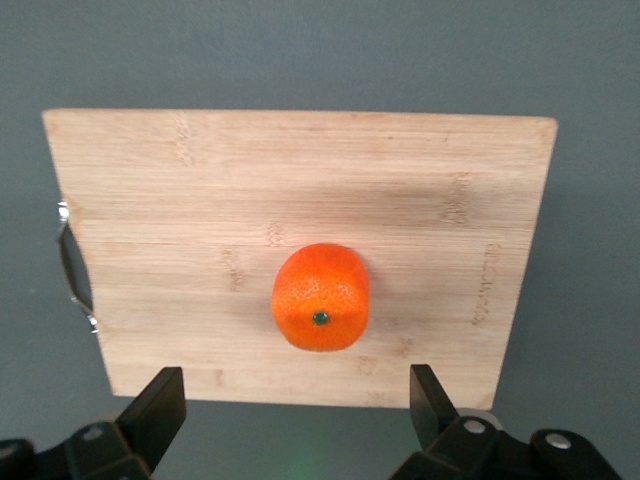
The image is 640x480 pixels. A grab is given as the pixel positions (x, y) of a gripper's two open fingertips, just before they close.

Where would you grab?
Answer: [[260, 289], [382, 300]]

